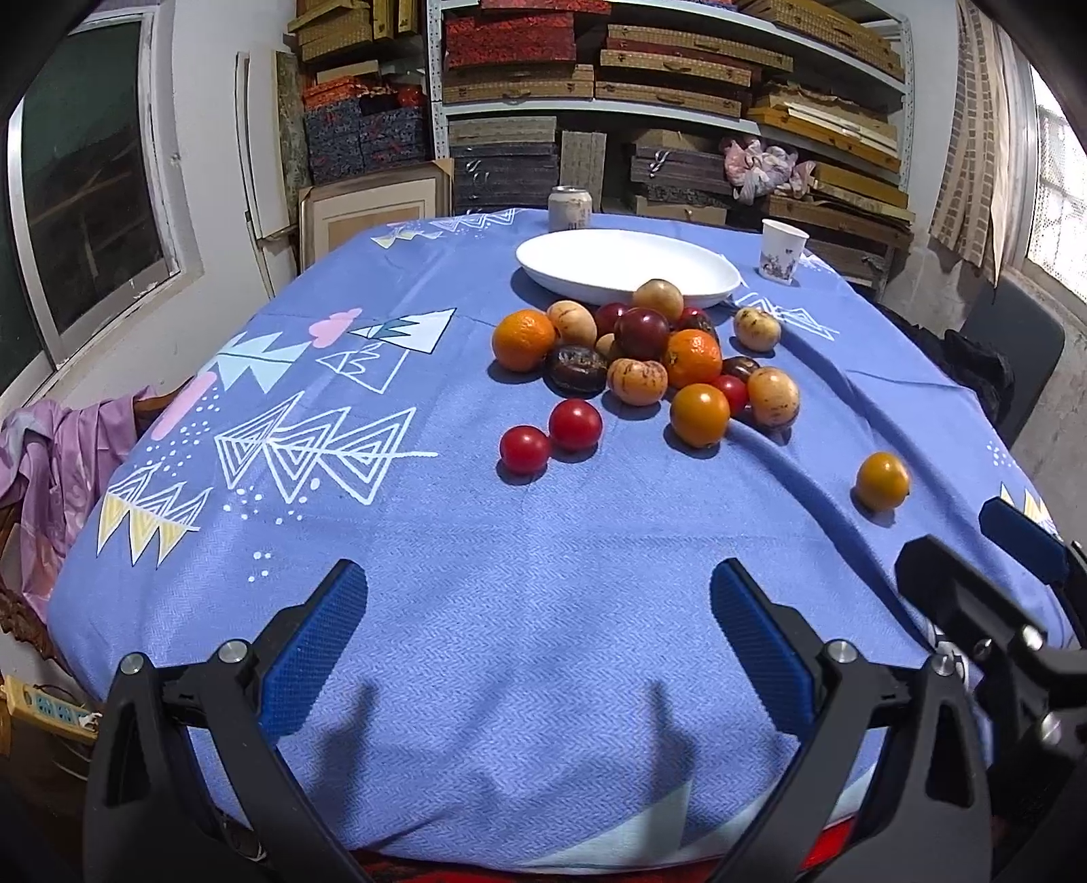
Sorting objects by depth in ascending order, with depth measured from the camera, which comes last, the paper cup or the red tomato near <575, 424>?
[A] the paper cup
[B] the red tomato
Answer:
[A]
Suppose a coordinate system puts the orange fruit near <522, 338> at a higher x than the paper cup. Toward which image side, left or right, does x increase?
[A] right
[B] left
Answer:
[B]
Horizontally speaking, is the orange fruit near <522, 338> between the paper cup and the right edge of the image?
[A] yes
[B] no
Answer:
[B]
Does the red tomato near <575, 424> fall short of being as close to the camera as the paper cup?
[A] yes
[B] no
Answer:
[B]
